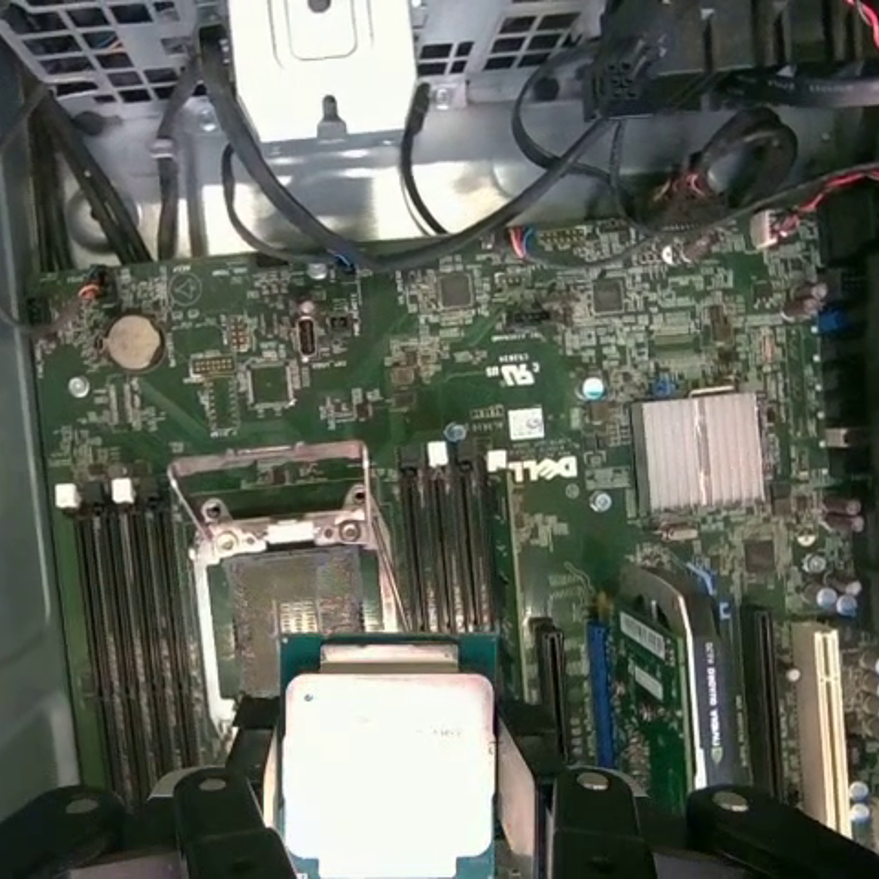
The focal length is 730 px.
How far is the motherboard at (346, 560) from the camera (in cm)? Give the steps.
True span ≈ 30.9 cm
Edge pixels: (59, 586), (860, 516)
Span in the image = √((860 − 59)² + (586 − 516)²) = 804 px
Depth = focal length × true span ÷ span in the image = 730 × 30.9 ÷ 804 = 28.1 cm
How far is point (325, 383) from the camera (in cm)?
28.0
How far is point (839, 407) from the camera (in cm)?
27.7
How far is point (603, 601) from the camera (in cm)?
27.4
